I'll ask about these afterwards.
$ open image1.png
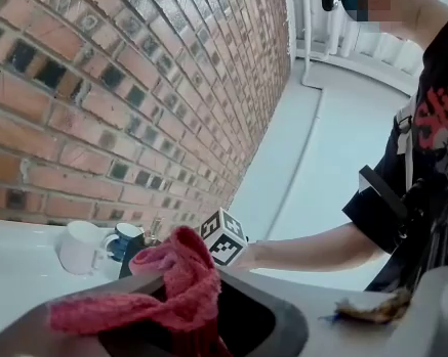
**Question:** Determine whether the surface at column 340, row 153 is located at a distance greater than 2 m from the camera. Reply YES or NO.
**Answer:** NO

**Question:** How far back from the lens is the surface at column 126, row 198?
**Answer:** 0.397 m

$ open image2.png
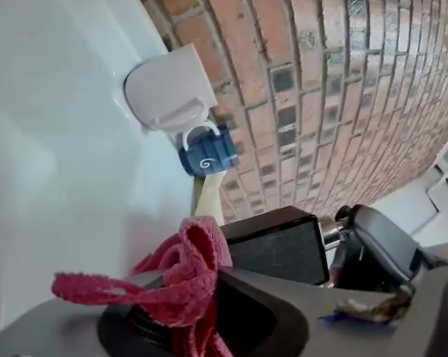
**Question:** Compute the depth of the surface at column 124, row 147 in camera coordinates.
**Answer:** 0.135 m

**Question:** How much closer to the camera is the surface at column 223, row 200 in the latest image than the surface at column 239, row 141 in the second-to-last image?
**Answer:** 0.413 m

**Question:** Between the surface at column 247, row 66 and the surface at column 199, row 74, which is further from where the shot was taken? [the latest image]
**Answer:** The surface at column 247, row 66

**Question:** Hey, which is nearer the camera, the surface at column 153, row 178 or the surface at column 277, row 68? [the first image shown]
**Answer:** The surface at column 153, row 178

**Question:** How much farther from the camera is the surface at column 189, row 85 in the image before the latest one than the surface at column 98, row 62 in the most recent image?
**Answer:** 0.332 m

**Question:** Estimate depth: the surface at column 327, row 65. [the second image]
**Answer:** 0.240 m

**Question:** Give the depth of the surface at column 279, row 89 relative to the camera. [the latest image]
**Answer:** 0.272 m

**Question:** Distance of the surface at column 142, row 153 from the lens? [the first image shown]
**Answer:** 0.398 m

